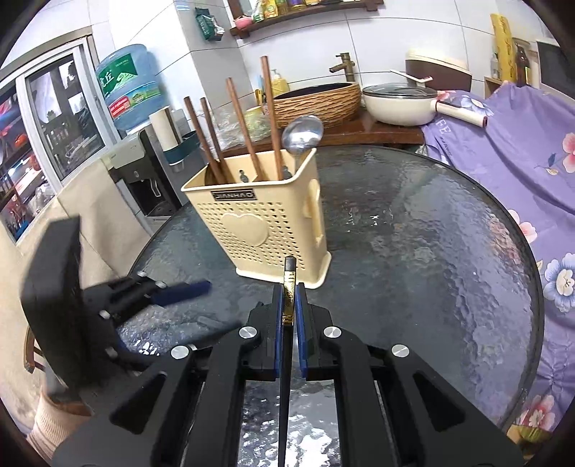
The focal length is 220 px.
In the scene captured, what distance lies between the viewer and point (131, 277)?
0.561ft

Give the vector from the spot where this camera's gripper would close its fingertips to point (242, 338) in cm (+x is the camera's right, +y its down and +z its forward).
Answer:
(-1.8, 0.4, -5.3)

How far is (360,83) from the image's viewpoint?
0.882m

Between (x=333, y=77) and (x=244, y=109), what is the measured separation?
49.0 cm

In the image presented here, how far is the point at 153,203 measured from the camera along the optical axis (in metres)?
0.996

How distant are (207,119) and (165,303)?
21.5 cm

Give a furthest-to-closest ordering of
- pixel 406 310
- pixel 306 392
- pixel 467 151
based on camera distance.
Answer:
1. pixel 467 151
2. pixel 406 310
3. pixel 306 392

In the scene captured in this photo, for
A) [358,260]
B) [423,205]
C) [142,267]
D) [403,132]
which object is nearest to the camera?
[358,260]

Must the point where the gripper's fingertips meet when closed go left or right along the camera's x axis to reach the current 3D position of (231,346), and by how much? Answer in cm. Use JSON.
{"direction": "left", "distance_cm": 2.2}

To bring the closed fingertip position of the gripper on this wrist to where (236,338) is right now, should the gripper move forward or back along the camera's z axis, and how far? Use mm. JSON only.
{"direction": "back", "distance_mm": 53}

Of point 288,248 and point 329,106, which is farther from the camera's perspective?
point 329,106

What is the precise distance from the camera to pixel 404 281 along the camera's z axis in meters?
0.244

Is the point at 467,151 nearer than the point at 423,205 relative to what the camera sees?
No

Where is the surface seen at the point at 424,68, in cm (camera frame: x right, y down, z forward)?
(52.8, -62.7, 54.9)

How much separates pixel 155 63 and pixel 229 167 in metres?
0.972

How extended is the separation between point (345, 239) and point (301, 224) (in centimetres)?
14.4

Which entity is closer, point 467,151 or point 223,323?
point 223,323

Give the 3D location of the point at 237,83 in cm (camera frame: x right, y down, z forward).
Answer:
(-25.6, -76.5, 93.6)

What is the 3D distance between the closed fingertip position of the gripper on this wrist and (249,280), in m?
0.197

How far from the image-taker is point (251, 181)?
272 millimetres

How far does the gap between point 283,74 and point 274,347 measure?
1.245 meters

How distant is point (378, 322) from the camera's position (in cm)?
21.6

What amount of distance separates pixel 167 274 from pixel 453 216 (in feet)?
1.706

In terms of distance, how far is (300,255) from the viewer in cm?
23.8

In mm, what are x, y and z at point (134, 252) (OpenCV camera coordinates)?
(-815, 113, 978)

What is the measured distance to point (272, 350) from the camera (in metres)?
0.074

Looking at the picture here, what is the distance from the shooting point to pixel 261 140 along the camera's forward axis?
0.829 metres
